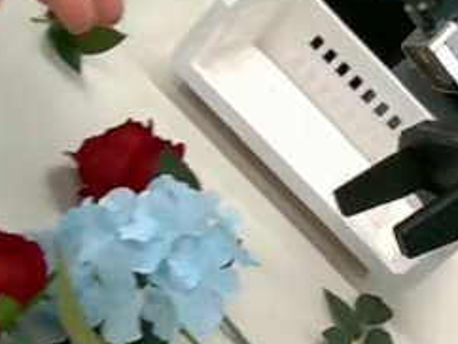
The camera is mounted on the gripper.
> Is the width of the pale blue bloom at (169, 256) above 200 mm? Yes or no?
no
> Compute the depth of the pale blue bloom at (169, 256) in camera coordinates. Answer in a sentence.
The camera depth at the pale blue bloom at (169, 256) is 470 mm.
